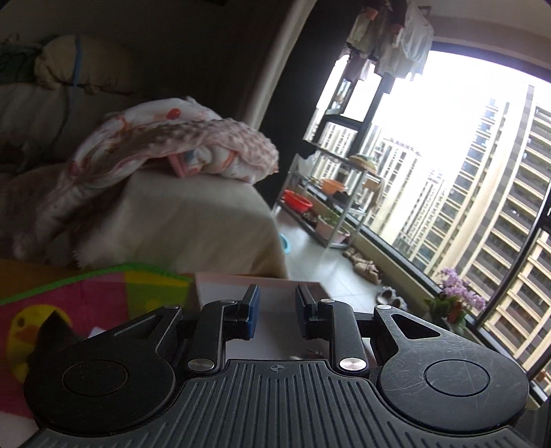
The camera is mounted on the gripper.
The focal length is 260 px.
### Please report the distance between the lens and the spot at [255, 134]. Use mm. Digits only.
448

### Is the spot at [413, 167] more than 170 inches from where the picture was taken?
No.

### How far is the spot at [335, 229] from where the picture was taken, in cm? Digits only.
220.6

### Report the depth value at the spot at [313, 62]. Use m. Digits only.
0.861

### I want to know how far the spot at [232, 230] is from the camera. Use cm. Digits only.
40.4

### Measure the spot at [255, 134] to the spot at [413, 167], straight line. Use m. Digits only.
2.252

